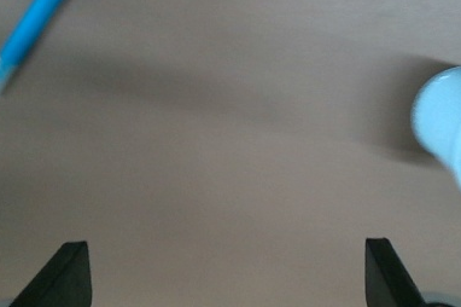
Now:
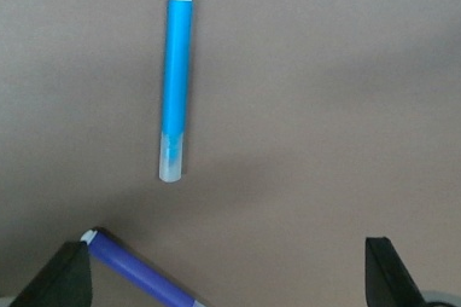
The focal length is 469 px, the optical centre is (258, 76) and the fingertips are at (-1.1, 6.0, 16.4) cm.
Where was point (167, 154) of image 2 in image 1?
out of view
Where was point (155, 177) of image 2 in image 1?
out of view
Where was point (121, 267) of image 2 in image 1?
out of view
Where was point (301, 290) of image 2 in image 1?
[41, 236]
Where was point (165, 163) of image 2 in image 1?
out of view
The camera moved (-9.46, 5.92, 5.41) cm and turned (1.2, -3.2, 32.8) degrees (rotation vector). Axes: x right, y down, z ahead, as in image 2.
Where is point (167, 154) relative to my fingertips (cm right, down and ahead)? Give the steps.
Same point in image 1: out of view, so can't triangulate
Depth ≈ 32.6 cm
Right of the camera = (x - centre x) * depth / focal length = (167 - 258) * 32.6 / 469 = -6.3 cm
Down from the camera = (y - centre y) * depth / focal length = (154 - 76) * 32.6 / 469 = 5.4 cm
Offset = (right, down, depth) - fingertips = (-6.3, 5.4, 32.6) - (-1.1, 6.0, 16.4) = (-5.2, -0.6, 16.2) cm
Between the fingers? no
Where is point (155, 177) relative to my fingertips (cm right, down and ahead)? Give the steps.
Same point in image 1: out of view, so can't triangulate
Depth ≈ 33.9 cm
Right of the camera = (x - centre x) * depth / focal length = (155 - 258) * 33.9 / 469 = -7.4 cm
Down from the camera = (y - centre y) * depth / focal length = (177 - 76) * 33.9 / 469 = 7.3 cm
Offset = (right, down, depth) - fingertips = (-7.4, 7.3, 33.9) - (-1.1, 6.0, 16.4) = (-6.3, 1.3, 17.5) cm
Between the fingers? no
